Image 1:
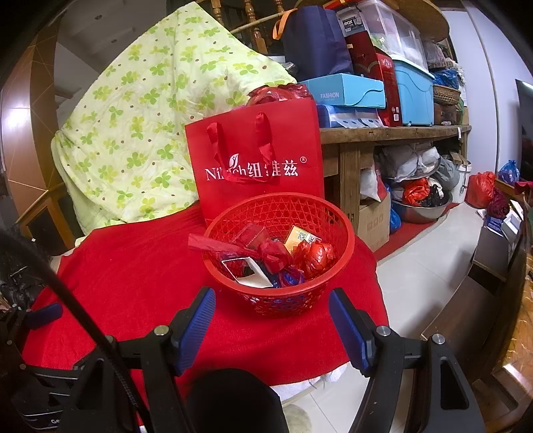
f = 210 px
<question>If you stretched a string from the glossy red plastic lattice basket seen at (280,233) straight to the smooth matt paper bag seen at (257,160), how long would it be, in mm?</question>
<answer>181</answer>
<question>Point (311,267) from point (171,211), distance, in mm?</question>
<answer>892</answer>
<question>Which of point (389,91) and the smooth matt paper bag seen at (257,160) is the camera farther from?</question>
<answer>point (389,91)</answer>
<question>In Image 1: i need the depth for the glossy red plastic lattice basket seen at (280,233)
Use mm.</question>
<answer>446</answer>
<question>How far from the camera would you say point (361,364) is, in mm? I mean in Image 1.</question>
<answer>65</answer>
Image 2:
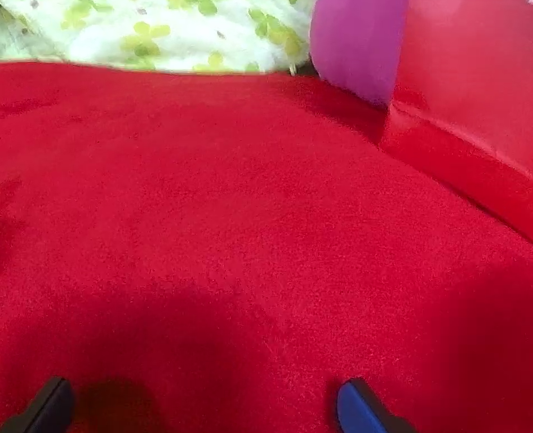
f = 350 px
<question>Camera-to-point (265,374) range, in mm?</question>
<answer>117</answer>
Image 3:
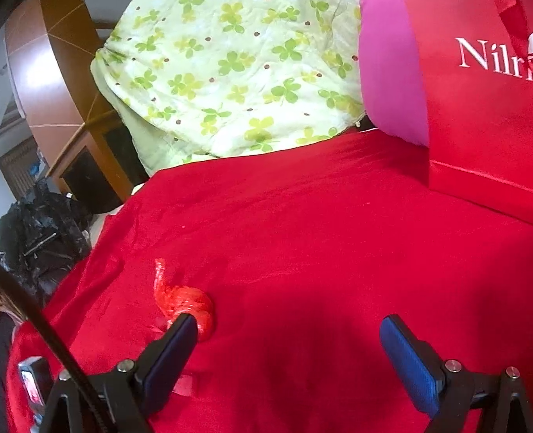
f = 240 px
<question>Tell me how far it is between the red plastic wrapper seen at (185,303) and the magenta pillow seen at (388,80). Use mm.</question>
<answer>475</answer>
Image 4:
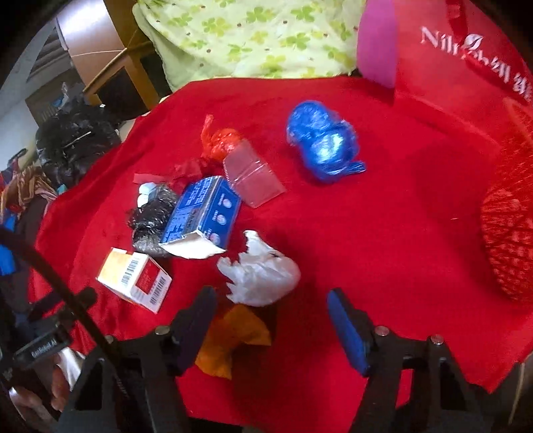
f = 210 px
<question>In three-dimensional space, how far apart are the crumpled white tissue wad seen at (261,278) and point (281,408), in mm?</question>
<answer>110</answer>
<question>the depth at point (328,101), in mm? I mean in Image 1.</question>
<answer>549</answer>
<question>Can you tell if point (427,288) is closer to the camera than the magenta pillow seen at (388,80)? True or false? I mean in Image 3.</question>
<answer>True</answer>
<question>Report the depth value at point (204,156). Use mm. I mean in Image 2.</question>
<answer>252</answer>
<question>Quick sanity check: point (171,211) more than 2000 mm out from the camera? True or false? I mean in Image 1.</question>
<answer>False</answer>
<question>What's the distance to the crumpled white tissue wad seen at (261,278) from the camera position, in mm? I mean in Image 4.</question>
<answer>143</answer>
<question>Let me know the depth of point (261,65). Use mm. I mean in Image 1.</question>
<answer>614</answer>
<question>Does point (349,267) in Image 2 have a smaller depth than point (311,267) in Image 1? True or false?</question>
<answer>True</answer>
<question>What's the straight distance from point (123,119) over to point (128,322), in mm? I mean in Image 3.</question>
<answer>916</answer>
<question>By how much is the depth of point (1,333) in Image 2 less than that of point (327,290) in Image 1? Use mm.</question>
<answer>257</answer>
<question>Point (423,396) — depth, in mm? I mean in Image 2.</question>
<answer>113</answer>
